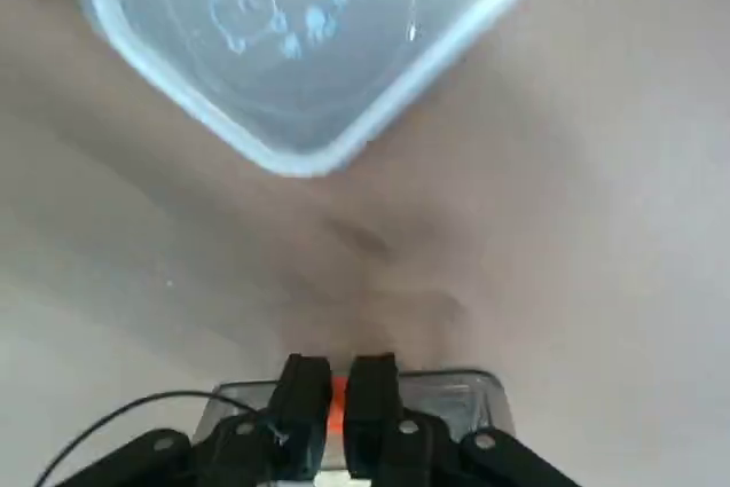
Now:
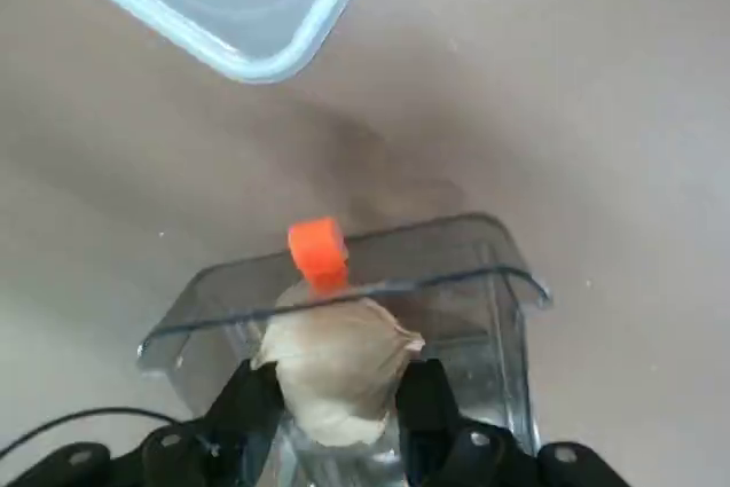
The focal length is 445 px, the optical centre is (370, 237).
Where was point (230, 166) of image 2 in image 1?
[245, 239]
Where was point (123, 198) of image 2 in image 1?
[128, 250]
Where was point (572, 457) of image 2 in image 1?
on the gripper
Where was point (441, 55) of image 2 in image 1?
[469, 179]
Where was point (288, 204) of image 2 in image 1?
[295, 277]
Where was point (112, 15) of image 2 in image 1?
[146, 90]
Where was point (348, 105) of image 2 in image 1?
[372, 206]
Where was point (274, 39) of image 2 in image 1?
[311, 140]
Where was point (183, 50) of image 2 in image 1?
[216, 134]
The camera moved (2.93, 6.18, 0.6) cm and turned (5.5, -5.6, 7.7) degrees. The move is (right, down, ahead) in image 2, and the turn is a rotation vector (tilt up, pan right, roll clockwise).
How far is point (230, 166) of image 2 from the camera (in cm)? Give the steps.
Same point in image 1: (245, 239)
Lens distortion: small
Without the rotation = (245, 239) rotated by (-5.5, 5.6, -7.7) degrees = (294, 295)
Disparity in y = 295 - 166 = 129 px
Pixels from centre = 295 - 237 = 58 px
Depth = (focal length * move down - pixels from centre * move ahead) / disparity = (445 * 6.18 - 58 * 0.6) / 129 = (2750.1 - 34.8) / 129 = 2715.3 / 129 = 21.0 cm
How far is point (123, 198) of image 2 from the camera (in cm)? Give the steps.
Same point in image 1: (128, 250)
Lens distortion: small
Without the rotation = (128, 250) rotated by (-5.5, 5.6, -7.7) degrees = (186, 320)
Disparity in y = 320 - 198 = 122 px
Pixels from centre = 320 - 237 = 83 px
Depth = (focal length * move down - pixels from centre * move ahead) / disparity = (445 * 6.18 - 83 * 0.6) / 122 = (2750.1 - 49.8) / 122 = 2700.3 / 122 = 22.1 cm
